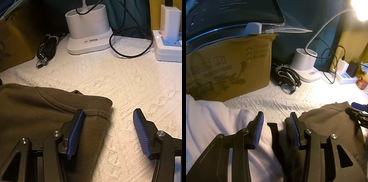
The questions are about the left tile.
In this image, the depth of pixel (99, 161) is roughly 105 mm.
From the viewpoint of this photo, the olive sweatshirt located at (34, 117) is 137 mm away.
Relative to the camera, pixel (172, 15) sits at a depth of 114 mm.
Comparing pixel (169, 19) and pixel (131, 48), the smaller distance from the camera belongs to pixel (169, 19).
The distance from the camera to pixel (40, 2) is 226 mm.
